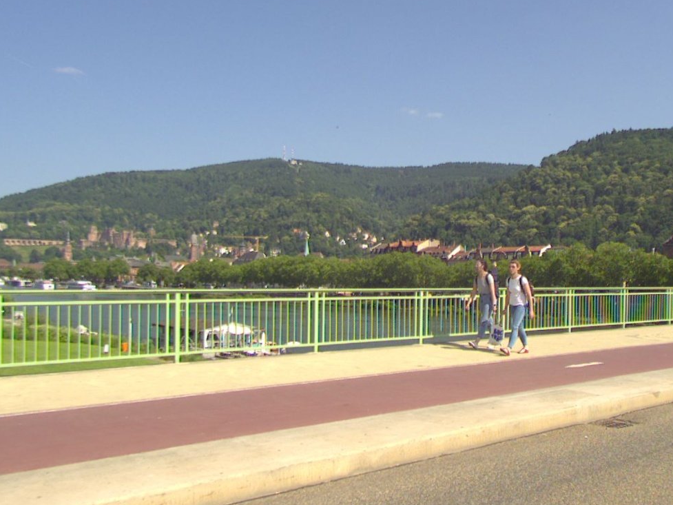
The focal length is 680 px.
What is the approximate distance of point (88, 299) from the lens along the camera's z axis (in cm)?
931

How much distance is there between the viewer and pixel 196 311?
405 inches

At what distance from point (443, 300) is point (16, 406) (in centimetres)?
836

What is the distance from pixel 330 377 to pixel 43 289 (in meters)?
3.79

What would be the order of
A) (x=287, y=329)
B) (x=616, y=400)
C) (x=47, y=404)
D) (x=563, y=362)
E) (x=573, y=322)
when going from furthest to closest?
(x=573, y=322) > (x=287, y=329) > (x=563, y=362) > (x=616, y=400) > (x=47, y=404)

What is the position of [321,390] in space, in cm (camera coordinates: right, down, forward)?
(-17, 153, 786)

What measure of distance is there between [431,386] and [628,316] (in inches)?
446

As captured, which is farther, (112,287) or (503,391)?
(112,287)

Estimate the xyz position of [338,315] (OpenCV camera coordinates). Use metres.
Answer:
(0.05, 1.07, 11.89)

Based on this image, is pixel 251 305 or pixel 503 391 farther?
pixel 251 305

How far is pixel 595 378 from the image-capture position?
883 cm

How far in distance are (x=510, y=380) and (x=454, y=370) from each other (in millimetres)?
1019

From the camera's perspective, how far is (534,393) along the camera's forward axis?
7.64 metres

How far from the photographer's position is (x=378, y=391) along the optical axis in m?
7.81

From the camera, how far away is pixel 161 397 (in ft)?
24.1

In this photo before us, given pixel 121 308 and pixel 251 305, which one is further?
pixel 251 305

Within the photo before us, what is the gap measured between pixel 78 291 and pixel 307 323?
3.64 metres

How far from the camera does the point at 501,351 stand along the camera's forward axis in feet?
38.2

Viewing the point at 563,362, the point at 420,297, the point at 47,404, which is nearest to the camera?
the point at 47,404

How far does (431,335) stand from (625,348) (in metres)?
3.61

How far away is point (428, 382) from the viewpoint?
27.9 ft

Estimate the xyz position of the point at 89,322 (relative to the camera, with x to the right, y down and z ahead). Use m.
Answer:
(-3.24, 0.89, 9.23)

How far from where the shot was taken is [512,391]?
7.79 m
